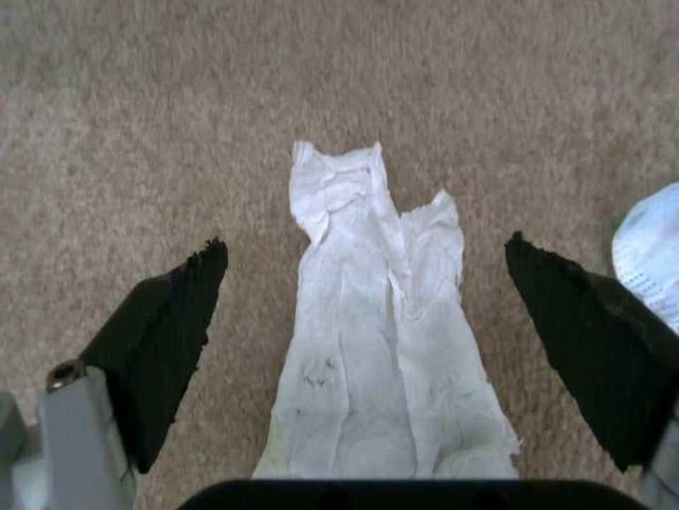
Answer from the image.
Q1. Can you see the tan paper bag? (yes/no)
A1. no

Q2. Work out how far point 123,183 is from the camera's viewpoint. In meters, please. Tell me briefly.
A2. About 0.161 m from the camera.

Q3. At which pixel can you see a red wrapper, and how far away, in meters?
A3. I don't see any red wrapper in this image.

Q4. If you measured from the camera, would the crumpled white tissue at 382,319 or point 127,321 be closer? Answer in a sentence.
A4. It looks like point 127,321 is nearer.

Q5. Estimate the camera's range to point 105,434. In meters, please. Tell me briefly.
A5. Maybe 0.061 m.

